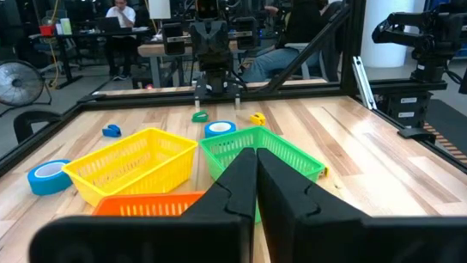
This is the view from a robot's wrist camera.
Query: Which way should a virtual pan shift the view, right or left, so that the orange bin located at (148, 205) drifts toward the edge?
Result: Right
Query: If you pull the orange bin located at (148, 205) toward the centre of the photo, on which side of it are you, left or right?
Result: Right
Query: Suppose the image is cut down the middle and the two halves trade places. Would the blue tape roll located at (49, 180) then sit in the right-hand half?
Result: Yes
Query: As a diptych made by cutting this image in two, which panel shows the blue tape roll located at (49, 180), right or left?
Result: Left
